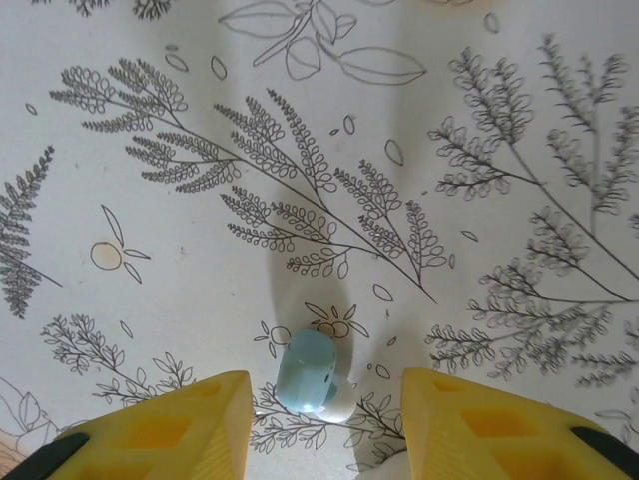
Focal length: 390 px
Compute the depth of the spot at pixel 342,212 in camera coordinates. (in centimeters) Leave out the unit.
10.1
Who is nearer to the camera, the spot at pixel 560,277 or the spot at pixel 531,431?
spot at pixel 531,431
The spot at pixel 471,265 to the spot at pixel 280,103, how far, in centimeters? Leave out the unit.
6.5
How far away from the viewer does the spot at pixel 471,265 sit, in centimeters? Leave out the unit.
10.4
